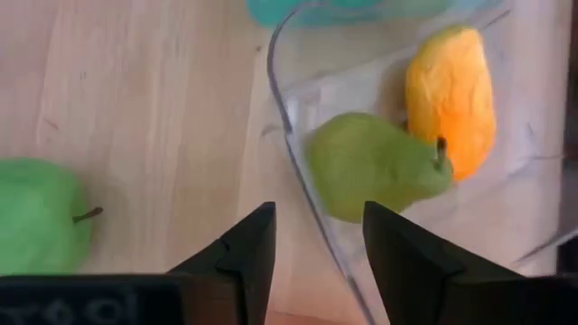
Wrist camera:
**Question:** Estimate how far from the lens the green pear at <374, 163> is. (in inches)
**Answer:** 6.9

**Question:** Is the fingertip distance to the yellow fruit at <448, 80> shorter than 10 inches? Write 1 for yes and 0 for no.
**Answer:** 1

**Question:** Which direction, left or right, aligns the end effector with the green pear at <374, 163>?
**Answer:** right

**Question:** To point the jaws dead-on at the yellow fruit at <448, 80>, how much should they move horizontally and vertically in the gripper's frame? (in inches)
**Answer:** right 3.7; up 1.6

